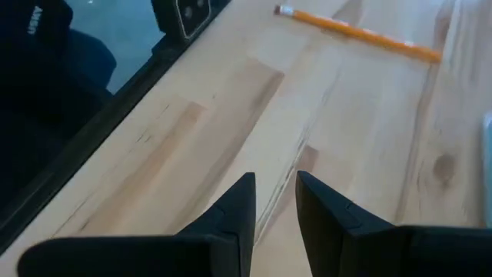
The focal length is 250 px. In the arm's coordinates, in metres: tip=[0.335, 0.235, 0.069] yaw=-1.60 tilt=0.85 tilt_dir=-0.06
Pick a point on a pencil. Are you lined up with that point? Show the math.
Pencil: at (405, 47)
Spot straight below the gripper: (261, 217)
Offset right in the picture ≈ 0.153 m
Offset up in the picture ≈ 0.174 m
Picture right, in the arm's axes = (cos(yaw), sin(yaw)) = (cos(-1.60), sin(-1.60)) = (-0.029, -1.000)
Picture up, in the arm's axes = (-sin(yaw), cos(yaw)) = (1.000, -0.029)
Move = offset right · picture right + offset up · picture up = 0.153 · (-0.029, -1.000) + 0.174 · (1.000, -0.029) = (0.170, -0.158) m
New position = tip + move = (0.335, 0.235) + (0.170, -0.158) = (0.505, 0.077) m
Distance to move = √(0.170² + (-0.158)²) = 0.232 m
Lined up (within 0.02 m)? 0.232 ≥ 0.02, so no
